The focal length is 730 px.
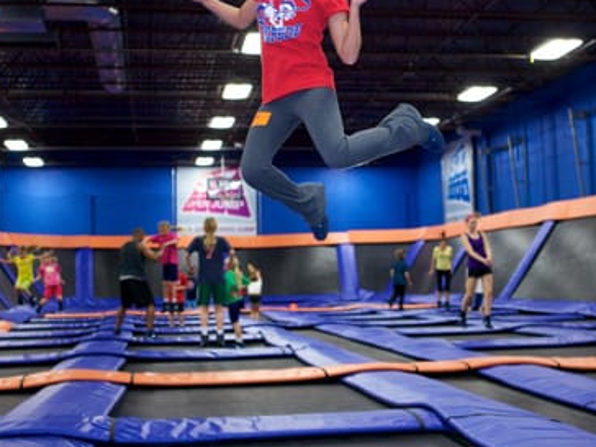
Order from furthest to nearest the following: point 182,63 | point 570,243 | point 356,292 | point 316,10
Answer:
point 356,292 → point 182,63 → point 570,243 → point 316,10

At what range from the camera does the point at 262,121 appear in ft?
5.25

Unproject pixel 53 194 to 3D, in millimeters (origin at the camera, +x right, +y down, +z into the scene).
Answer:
(-6870, -831, 20297)

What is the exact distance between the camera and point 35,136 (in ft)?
62.8

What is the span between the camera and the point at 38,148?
772 inches

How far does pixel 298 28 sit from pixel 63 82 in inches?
590

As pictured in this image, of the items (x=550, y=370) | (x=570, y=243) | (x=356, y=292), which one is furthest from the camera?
(x=356, y=292)

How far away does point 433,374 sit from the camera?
182 inches

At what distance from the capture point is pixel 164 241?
7.87 meters

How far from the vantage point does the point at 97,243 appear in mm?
17586

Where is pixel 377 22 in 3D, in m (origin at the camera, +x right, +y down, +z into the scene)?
(1.38, -3.51, 12.51)

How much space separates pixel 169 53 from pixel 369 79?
4.37 m

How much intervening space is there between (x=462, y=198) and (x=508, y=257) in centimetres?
513

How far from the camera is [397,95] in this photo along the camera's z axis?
16693 mm

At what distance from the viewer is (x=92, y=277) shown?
17401mm

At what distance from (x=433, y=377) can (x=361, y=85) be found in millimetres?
12213

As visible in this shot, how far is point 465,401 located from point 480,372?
1303 mm

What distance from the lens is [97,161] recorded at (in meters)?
20.7

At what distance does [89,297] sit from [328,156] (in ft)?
54.1

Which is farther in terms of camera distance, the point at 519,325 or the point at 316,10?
the point at 519,325

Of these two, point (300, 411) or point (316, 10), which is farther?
point (300, 411)

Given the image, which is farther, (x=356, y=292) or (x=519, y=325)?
(x=356, y=292)

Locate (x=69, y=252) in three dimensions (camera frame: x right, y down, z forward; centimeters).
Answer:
(-551, 71, 1750)
